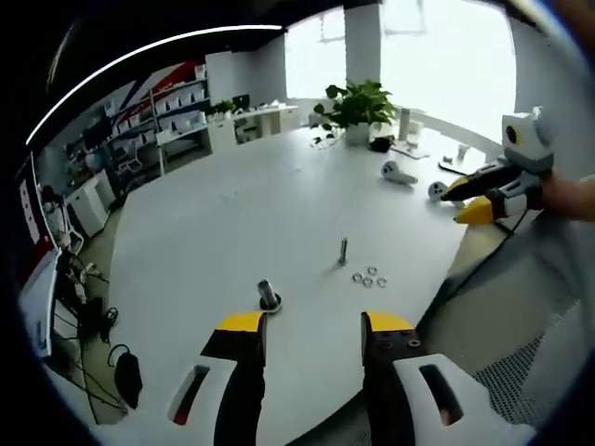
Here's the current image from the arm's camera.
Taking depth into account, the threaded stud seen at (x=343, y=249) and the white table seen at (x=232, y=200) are 0.380m apart.
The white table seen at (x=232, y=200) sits 0.552m from the camera.
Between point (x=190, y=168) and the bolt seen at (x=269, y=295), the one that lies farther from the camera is point (x=190, y=168).
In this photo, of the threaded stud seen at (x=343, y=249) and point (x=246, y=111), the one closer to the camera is the threaded stud seen at (x=343, y=249).
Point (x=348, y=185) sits 0.595m from the camera.
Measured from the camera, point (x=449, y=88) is 1.436m away.
